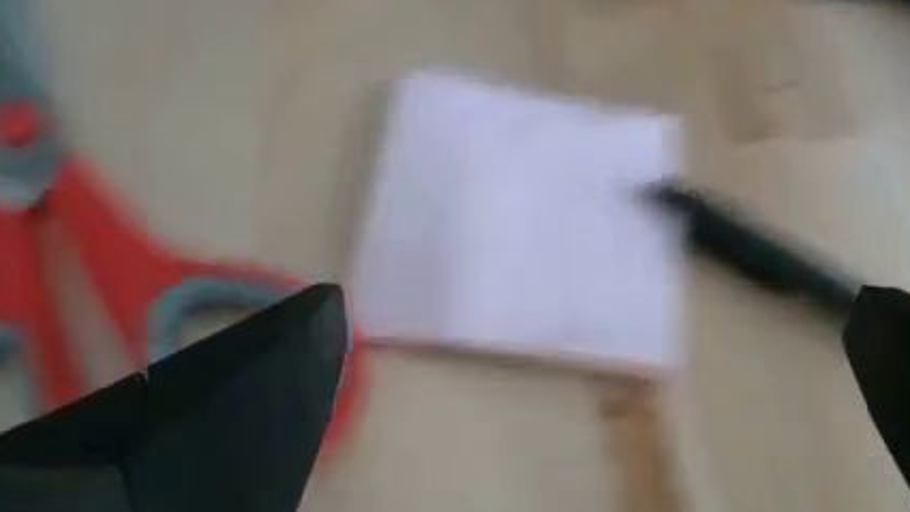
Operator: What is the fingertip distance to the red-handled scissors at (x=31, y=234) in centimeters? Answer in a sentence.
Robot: It's 12.3 centimeters.
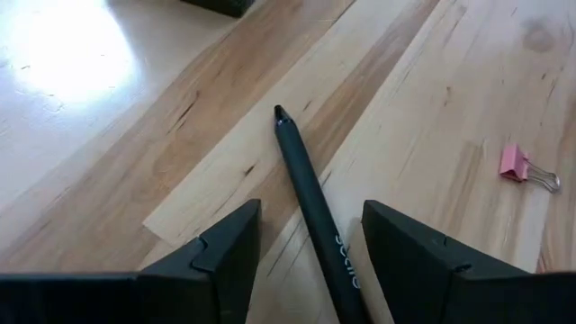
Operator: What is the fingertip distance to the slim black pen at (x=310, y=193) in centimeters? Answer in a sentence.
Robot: It's 0.9 centimeters.
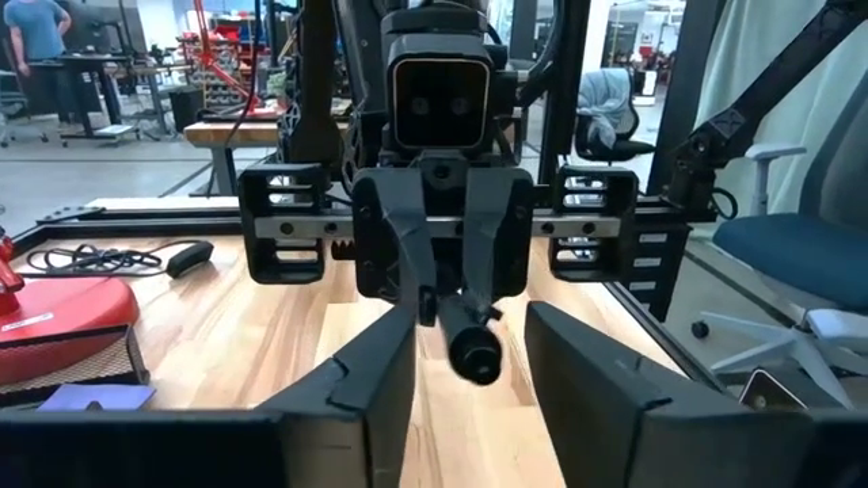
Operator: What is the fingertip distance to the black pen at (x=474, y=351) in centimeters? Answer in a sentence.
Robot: It's 0.7 centimeters.
